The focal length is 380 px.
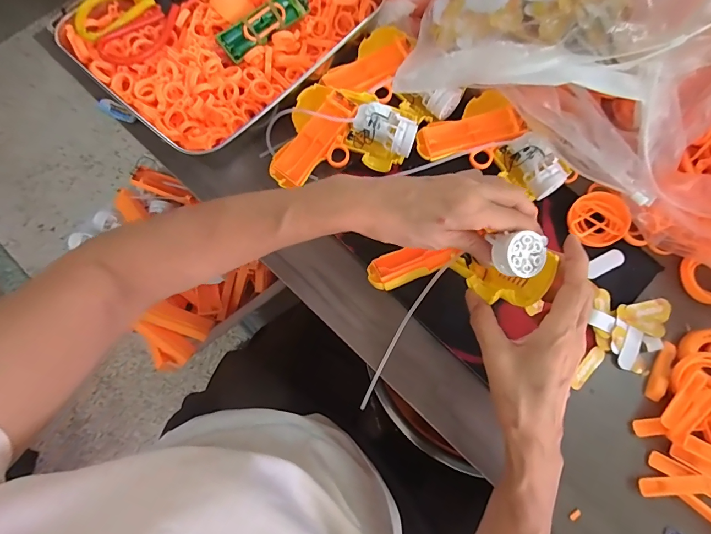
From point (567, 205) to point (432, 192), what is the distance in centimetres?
22.3

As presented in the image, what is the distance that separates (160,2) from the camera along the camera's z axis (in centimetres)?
43.7

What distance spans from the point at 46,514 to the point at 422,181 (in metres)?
0.28

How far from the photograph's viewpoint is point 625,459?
34.9 cm

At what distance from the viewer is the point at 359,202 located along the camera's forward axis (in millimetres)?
283

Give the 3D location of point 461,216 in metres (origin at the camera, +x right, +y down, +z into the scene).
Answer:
(0.076, -0.036, 0.267)

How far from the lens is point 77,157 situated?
1.30 meters

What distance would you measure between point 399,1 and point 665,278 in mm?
434

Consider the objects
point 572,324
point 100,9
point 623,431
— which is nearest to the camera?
point 572,324

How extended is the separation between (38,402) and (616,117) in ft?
1.93

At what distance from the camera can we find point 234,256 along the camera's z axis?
0.994 feet

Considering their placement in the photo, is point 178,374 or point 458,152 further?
point 178,374

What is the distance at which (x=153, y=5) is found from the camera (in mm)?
437

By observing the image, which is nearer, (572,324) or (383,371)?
(572,324)

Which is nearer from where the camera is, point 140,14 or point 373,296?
point 373,296

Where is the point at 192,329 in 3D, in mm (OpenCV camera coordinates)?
(-235, 91, 567)

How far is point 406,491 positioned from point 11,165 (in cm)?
163.3

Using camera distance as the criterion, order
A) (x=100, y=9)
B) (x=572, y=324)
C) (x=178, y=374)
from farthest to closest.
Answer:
(x=178, y=374) → (x=100, y=9) → (x=572, y=324)

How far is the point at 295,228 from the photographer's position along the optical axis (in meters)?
0.29

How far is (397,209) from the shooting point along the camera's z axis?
0.903 feet

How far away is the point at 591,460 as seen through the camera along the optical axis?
35.0cm

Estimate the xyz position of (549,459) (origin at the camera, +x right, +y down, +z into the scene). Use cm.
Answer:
(14.0, 13.8, 27.0)

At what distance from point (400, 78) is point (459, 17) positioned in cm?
9.5
